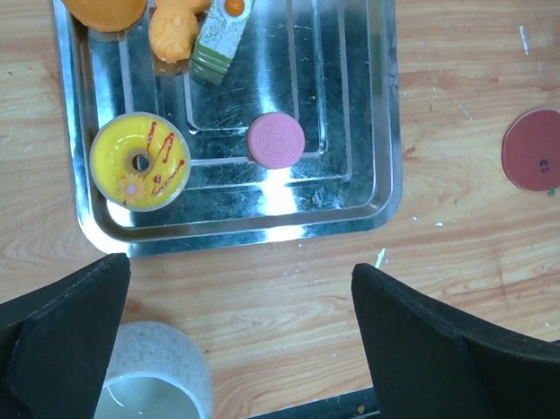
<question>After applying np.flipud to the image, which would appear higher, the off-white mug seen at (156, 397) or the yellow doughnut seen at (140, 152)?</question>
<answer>The off-white mug.</answer>
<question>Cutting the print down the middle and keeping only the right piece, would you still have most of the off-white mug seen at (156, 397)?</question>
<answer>No.</answer>
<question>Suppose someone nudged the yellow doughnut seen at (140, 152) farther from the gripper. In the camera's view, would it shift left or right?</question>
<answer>Left.</answer>
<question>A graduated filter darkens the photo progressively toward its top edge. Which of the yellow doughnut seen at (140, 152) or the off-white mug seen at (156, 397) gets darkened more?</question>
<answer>The yellow doughnut.</answer>
